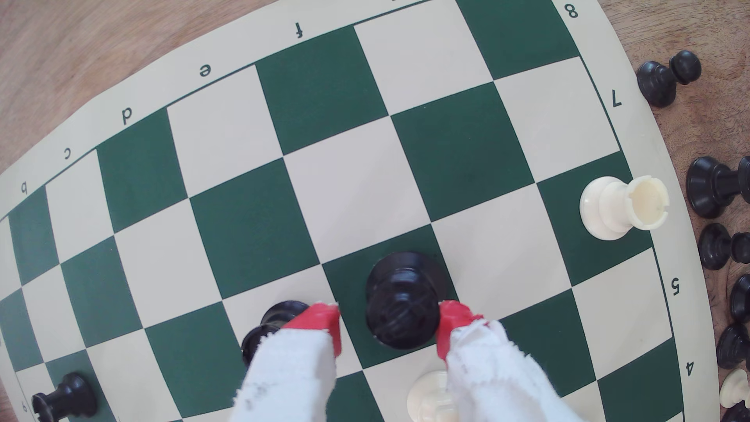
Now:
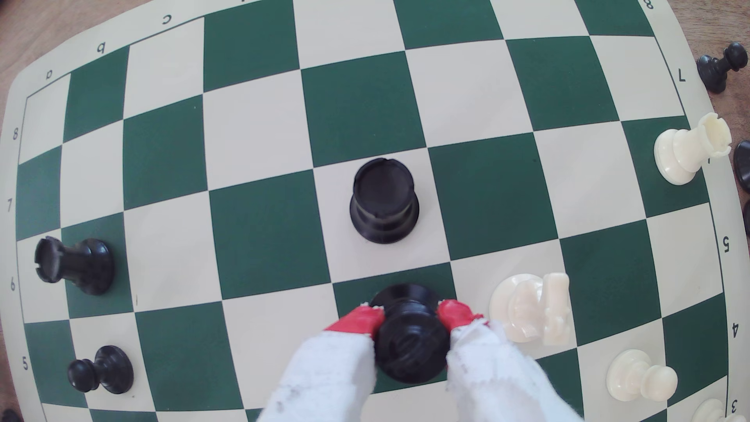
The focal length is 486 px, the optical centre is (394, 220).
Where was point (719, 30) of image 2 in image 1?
[667, 18]
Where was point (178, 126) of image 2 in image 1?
[104, 268]
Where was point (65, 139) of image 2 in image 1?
[22, 282]
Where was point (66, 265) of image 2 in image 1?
[57, 410]
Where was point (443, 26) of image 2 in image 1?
[320, 116]
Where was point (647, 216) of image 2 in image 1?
[573, 284]
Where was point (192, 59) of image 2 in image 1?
[98, 197]
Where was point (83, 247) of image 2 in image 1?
[63, 389]
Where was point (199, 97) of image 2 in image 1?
[113, 238]
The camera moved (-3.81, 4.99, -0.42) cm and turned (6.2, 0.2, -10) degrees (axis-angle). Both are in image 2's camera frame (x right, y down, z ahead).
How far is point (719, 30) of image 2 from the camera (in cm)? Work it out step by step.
Match in image 1: (667, 18)
Lens distortion: too large to triangulate
Estimated depth ≈ 17.1 cm
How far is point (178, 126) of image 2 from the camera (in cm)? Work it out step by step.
Match in image 1: (104, 268)
Lens distortion: too large to triangulate
Estimated depth ≈ 15.7 cm
